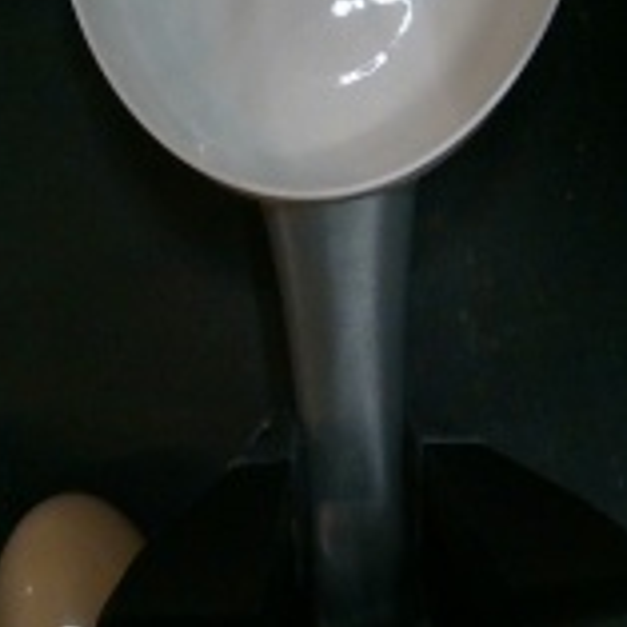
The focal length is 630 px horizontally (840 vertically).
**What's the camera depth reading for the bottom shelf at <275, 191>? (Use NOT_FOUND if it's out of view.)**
NOT_FOUND

